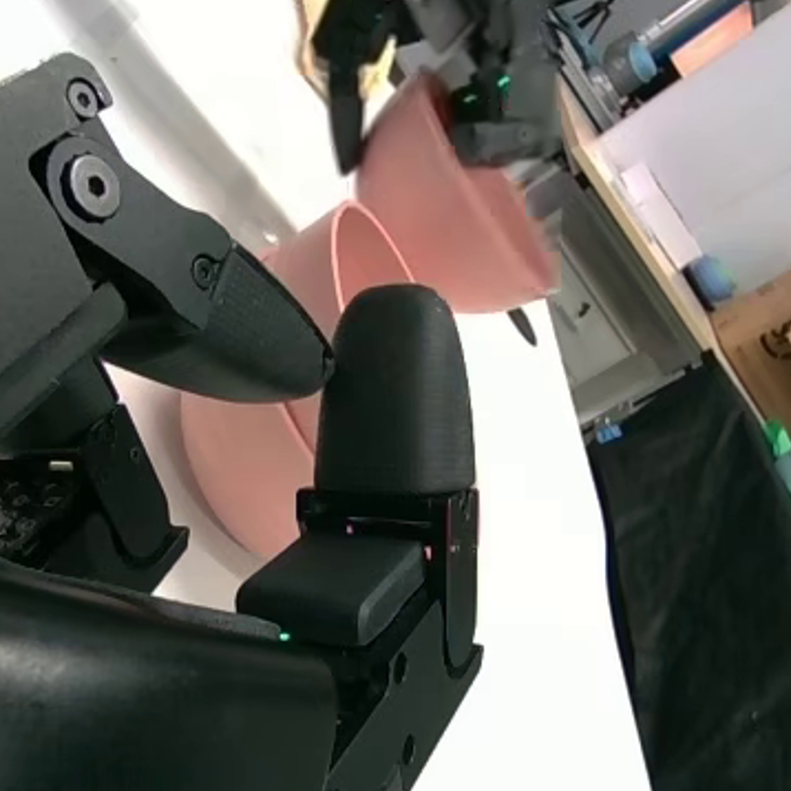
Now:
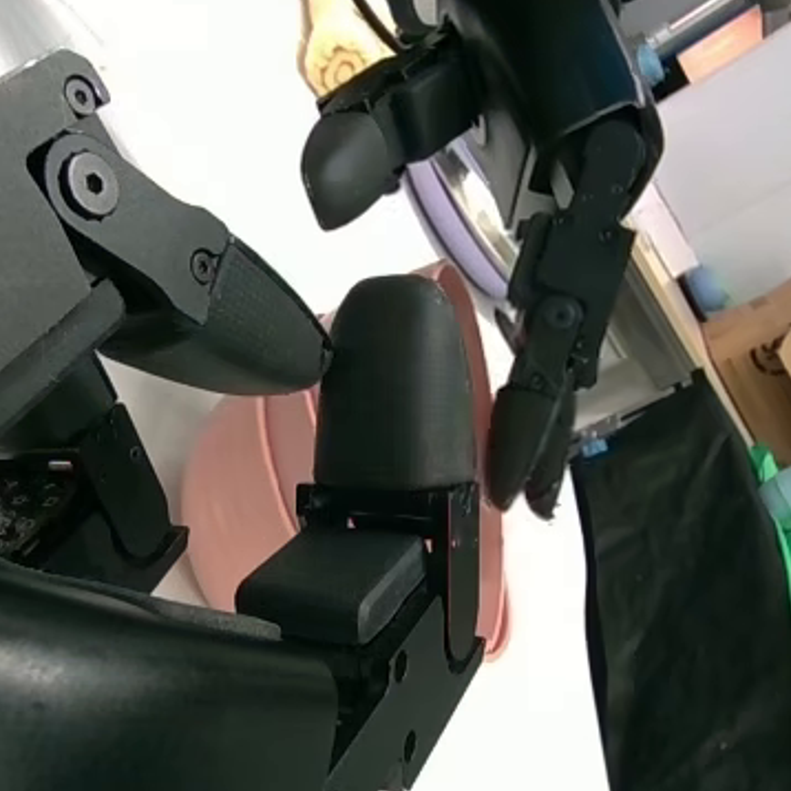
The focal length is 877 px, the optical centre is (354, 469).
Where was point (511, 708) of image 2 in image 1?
[537, 664]
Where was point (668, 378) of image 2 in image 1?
[677, 363]
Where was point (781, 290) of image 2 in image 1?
[787, 275]
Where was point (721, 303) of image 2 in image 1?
[728, 292]
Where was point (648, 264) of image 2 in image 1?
[652, 256]
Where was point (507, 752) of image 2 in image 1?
[535, 705]
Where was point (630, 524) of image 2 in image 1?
[649, 505]
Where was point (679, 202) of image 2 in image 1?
[680, 194]
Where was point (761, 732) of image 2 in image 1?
out of view
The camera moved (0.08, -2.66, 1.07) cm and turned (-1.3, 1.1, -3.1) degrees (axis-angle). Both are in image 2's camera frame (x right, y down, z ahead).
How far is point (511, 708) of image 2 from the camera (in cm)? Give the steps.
Match in image 1: (537, 664)
Lens distortion: small
With the camera's turn undone = (537, 664) rotated by (1.3, -1.1, 3.1) degrees = (508, 652)
Parallax in y = 652 − 708 = -56 px
Pixels from centre = 652 − 469 = 183 px
Depth = (focal length × move down − pixels from centre × move ahead) ÷ parallax = (877 × (-2.66) − 183 × 1.07) ÷ (-56) = (-2332.82 − 195.81) ÷ (-56) = -2528.63 ÷ (-56) = 45.2 cm
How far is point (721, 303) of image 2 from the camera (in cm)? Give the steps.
Match in image 1: (728, 292)
Lens distortion: small
With the camera's turn undone = (728, 292) rotated by (1.3, -1.1, 3.1) degrees = (719, 293)
Parallax in y = 293 − 303 = -10 px
Pixels from centre = 293 − 469 = -176 px
Depth = (focal length × move down − pixels from centre × move ahead) ÷ parallax = (877 × (-2.66) − (-176) × 1.07) ÷ (-10) = (-2332.82 − (-188.32)) ÷ (-10) = -2144.5 ÷ (-10) = 214.4 cm
